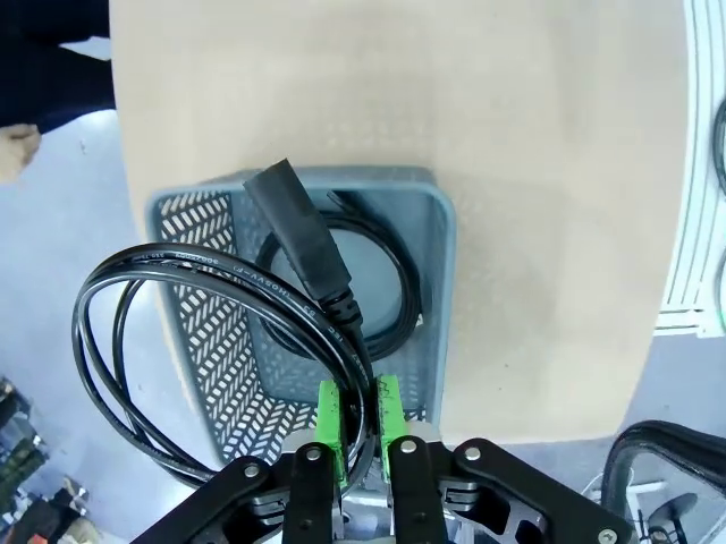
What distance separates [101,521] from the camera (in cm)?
291.0

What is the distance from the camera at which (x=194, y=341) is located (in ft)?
1.118

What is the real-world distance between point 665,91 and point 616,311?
23.5 cm

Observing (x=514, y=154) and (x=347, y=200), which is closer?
(x=514, y=154)

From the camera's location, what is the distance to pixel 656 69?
272 mm

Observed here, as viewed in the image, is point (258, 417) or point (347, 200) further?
point (258, 417)

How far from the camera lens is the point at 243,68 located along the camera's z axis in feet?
1.078

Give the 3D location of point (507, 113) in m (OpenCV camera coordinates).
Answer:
(0.120, -0.155, 0.320)

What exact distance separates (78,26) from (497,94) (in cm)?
77.6

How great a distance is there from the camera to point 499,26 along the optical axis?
0.286 metres

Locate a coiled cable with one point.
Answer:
[252,288]

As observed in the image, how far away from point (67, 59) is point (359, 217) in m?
0.684

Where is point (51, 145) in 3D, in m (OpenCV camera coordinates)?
(-1.355, -0.624, 1.289)

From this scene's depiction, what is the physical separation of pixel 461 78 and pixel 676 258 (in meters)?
0.440

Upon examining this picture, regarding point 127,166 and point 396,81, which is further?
point 127,166

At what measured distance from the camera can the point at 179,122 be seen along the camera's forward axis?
358 millimetres

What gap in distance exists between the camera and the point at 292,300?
0.418 ft

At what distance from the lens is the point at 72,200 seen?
1.399 meters
